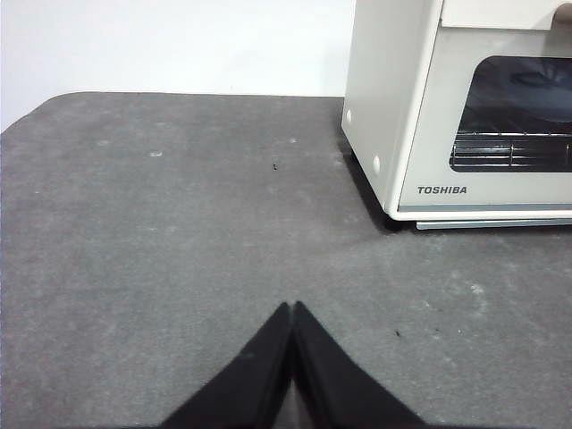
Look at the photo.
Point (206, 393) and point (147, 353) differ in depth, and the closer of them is point (206, 393).
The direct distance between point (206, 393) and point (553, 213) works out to 37 cm.
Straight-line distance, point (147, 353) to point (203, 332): 4 cm.
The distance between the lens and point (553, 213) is 35 cm.
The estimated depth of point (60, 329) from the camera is 26 cm.
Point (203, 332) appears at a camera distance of 27 cm.
